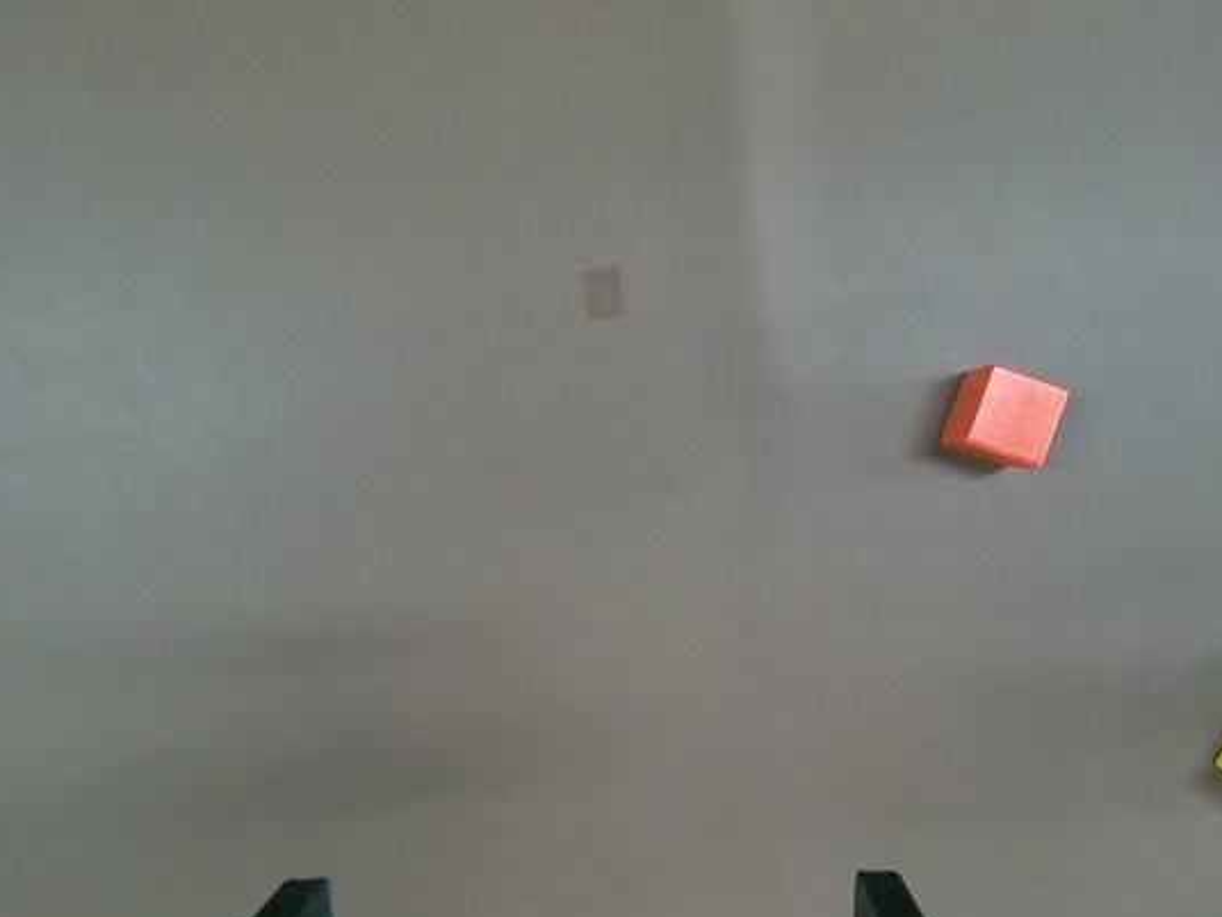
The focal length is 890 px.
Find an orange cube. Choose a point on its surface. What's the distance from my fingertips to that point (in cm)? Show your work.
Where the fingertips would meet: pixel (599, 891), depth ≈ 16.4 cm
Orange cube: pixel (1004, 411), depth ≈ 51.7 cm
Ahead = object depth - fingertip depth = 51.7 - 16.4 = 35.3 cm
Right of the fingertips ≈ 21.5 cm
Down from the fingertips ≈ -14.8 cm
Distance = √(ahead² + right² + down²) = √(35.3² + 21.5² + (-14.8)²) = 43.9 cm
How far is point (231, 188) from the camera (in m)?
0.54
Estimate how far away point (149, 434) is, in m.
0.56
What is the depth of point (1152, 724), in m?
0.59
